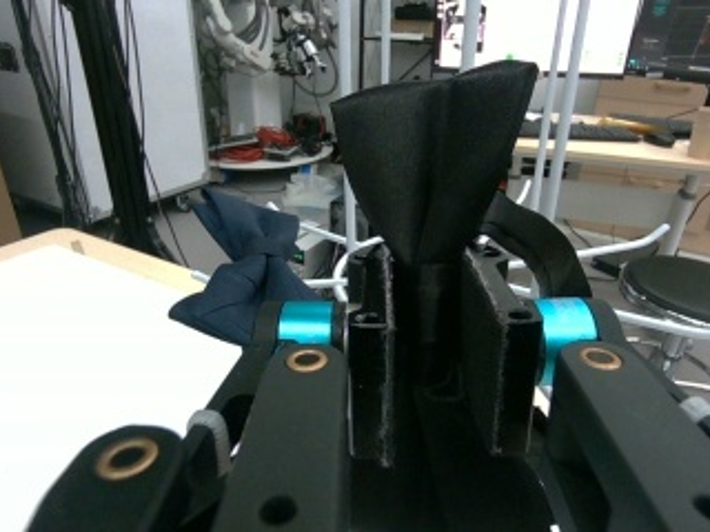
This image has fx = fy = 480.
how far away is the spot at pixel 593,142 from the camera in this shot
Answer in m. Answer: Maybe 1.335 meters.
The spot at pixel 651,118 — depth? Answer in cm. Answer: 153.8 centimeters, roughly.
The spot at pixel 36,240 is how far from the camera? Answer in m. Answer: It's 0.727 meters away.
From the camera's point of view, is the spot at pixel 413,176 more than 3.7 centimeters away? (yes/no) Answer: Yes.
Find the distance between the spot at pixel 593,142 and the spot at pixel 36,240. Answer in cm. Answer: roughly 133.4 centimeters
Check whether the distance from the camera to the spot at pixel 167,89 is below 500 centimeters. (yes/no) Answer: Yes.
